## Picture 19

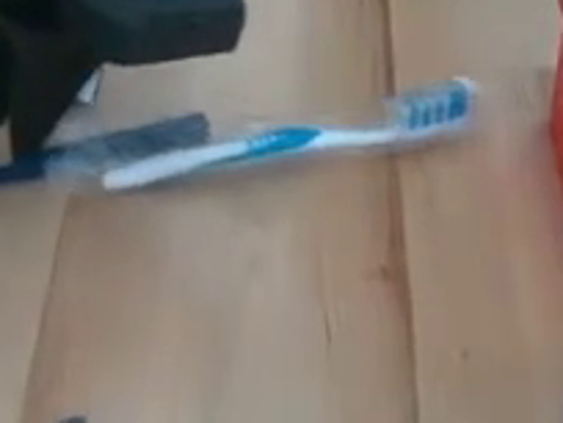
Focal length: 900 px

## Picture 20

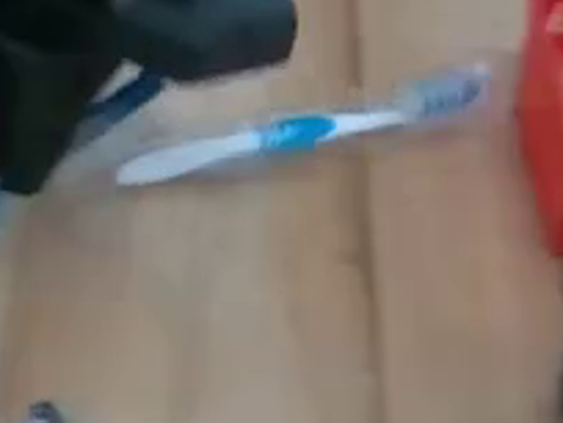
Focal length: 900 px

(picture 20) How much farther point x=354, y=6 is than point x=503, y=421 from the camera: 14.0 centimetres.
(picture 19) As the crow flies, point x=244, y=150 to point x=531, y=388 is 14.5 centimetres.
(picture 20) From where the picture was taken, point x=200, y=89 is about 40.8 centimetres away.
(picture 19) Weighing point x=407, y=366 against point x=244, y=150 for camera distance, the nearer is point x=407, y=366.
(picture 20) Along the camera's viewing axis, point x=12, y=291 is 32.6 centimetres out.
